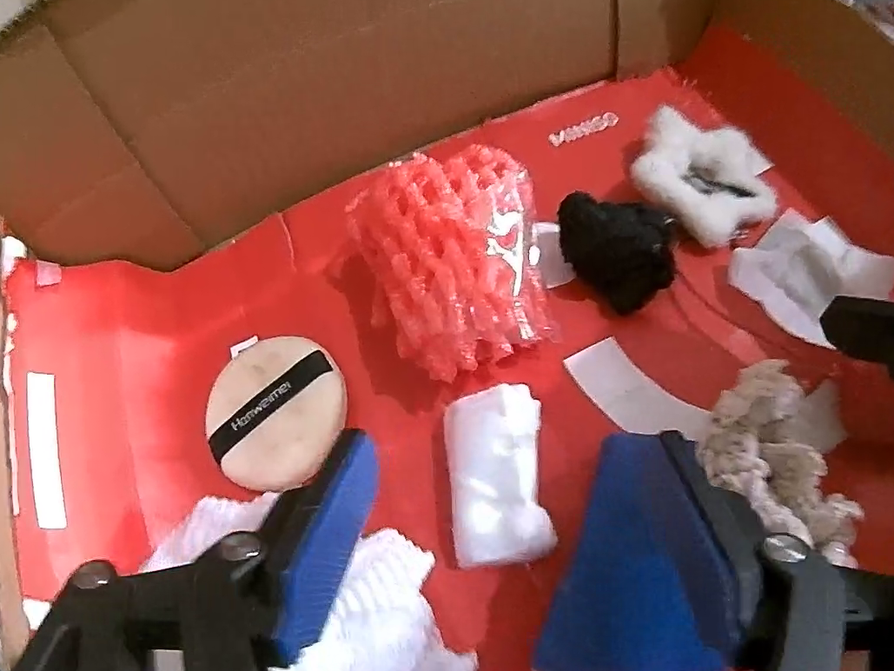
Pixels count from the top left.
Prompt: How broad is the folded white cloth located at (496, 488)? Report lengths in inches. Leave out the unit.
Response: 0.9

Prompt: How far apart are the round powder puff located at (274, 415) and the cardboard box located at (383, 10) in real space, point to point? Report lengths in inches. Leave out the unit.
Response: 5.7

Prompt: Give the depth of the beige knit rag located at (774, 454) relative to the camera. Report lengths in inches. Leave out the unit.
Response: 5.4

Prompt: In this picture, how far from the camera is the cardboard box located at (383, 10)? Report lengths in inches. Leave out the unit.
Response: 6.7

